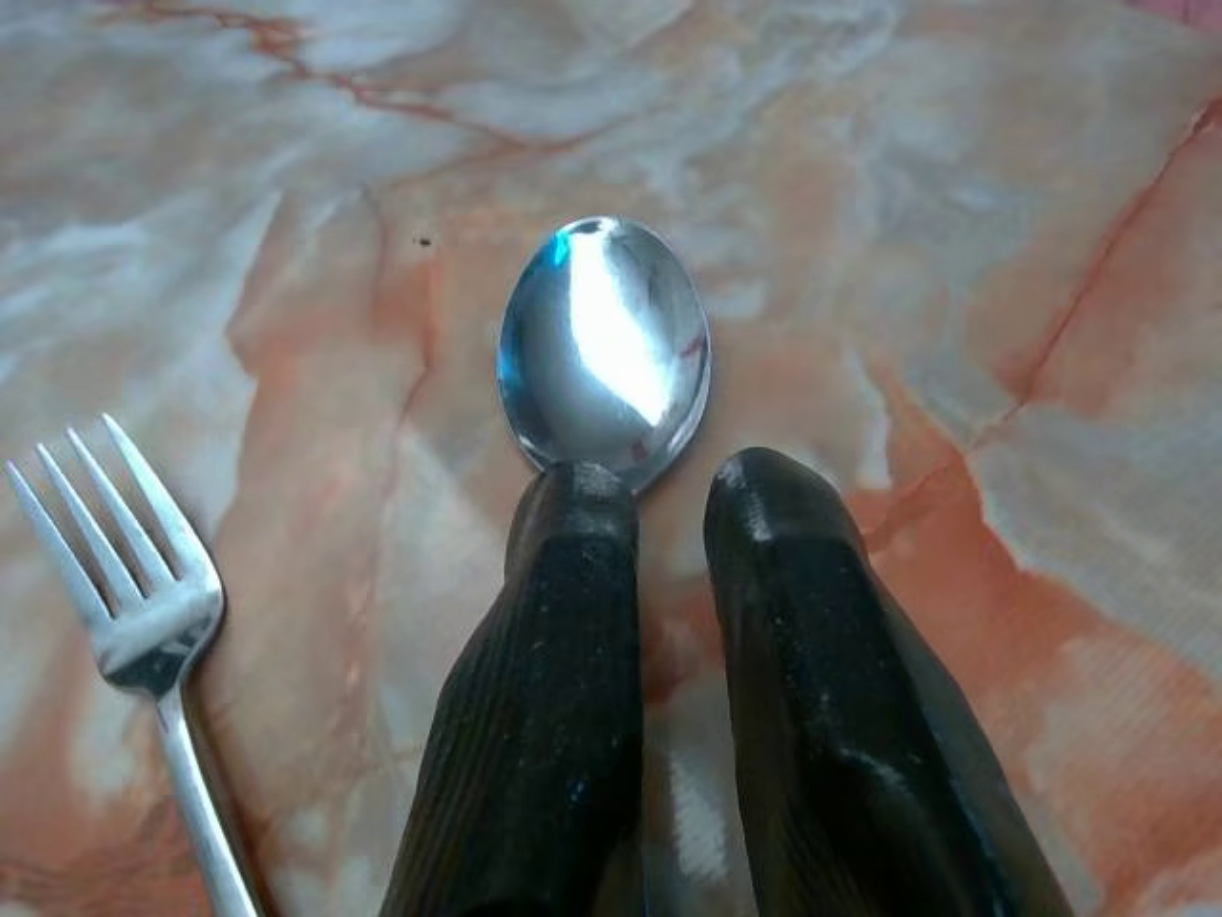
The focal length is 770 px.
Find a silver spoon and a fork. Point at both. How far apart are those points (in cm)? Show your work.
Silver spoon: pixel (604, 358), depth ≈ 14.6 cm
Fork: pixel (149, 616), depth ≈ 13.7 cm
Offset in the image plane ≈ 9.5 cm
Depth offset = 14.6 - 13.7 = 0.9 cm
Total distance = √(offset in the image plane² + depth offset²) = √(9.5² + 0.9²) = 9.5 cm
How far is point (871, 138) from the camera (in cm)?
19.8
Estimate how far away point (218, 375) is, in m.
0.174
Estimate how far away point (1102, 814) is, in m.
0.105
